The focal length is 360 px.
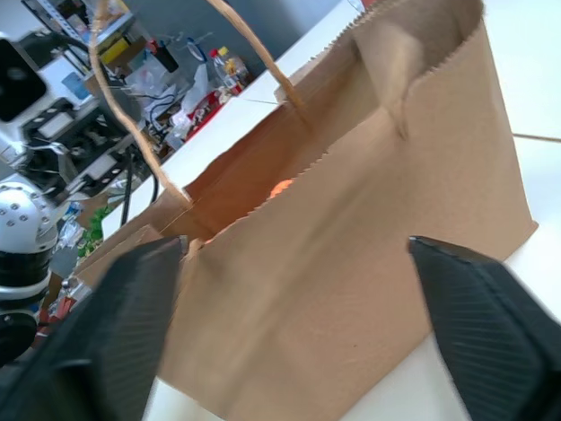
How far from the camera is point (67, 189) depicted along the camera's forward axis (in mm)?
229

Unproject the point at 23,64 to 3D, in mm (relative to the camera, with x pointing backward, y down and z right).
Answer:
(-211, -89, -156)

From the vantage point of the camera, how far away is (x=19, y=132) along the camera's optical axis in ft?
0.711

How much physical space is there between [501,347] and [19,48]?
28.0 cm

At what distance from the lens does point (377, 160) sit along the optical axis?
0.134 m

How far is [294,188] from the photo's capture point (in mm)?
130

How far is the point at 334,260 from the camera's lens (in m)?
0.151

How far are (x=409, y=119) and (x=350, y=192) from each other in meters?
0.034

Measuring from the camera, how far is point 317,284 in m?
0.154

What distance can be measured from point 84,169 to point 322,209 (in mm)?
175

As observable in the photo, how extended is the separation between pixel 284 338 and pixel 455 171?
106mm

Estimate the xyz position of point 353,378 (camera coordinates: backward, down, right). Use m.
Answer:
(-0.188, 0.090, 0.039)

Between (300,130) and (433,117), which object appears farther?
(300,130)

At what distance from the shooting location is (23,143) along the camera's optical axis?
0.715ft

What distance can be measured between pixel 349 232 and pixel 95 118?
0.187 metres

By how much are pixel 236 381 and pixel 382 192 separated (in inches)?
4.37

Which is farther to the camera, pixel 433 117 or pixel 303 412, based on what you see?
pixel 303 412

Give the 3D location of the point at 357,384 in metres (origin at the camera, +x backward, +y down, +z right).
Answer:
(-0.192, 0.095, 0.042)

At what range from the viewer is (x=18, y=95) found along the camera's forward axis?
214 mm

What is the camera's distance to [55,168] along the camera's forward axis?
0.735ft

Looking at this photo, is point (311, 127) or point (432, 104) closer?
point (432, 104)
